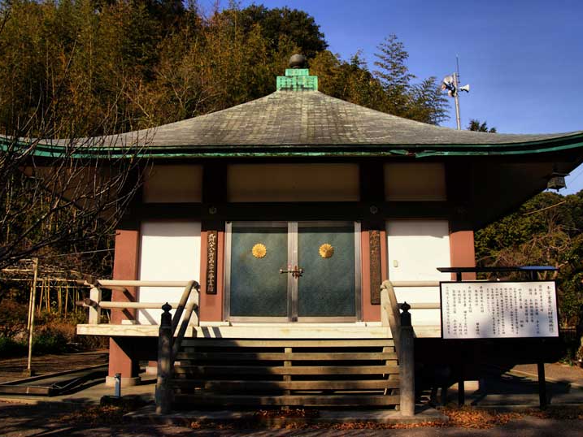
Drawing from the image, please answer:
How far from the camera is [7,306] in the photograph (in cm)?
1722

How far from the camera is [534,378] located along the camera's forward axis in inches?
465

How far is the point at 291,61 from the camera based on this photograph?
1362 cm

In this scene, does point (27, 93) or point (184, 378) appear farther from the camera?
point (27, 93)

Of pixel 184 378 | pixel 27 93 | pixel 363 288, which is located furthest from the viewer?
pixel 27 93

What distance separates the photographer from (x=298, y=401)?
7.06 m

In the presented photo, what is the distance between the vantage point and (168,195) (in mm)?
9895

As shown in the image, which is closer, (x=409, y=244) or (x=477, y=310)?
(x=477, y=310)

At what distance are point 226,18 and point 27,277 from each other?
19458 millimetres

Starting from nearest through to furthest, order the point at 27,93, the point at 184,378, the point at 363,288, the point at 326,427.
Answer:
the point at 326,427
the point at 184,378
the point at 363,288
the point at 27,93

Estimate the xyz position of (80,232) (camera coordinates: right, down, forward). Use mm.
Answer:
(-2205, 148, 5602)

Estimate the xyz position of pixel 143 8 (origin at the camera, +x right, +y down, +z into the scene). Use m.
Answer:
(-7.76, -11.02, 28.14)

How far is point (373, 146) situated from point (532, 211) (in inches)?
917

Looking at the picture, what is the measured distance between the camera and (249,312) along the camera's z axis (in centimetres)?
960

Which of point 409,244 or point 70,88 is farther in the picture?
point 70,88

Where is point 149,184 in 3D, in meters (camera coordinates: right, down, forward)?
(-2.63, -0.62, 9.91)

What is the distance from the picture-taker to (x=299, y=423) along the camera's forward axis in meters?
6.62

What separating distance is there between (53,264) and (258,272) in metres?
6.82

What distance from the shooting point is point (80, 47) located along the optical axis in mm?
22720

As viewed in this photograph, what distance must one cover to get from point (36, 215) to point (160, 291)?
4.71 m

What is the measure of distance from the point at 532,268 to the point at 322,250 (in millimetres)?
3571

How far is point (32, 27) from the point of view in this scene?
21.5 m

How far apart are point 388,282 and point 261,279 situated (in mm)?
2446
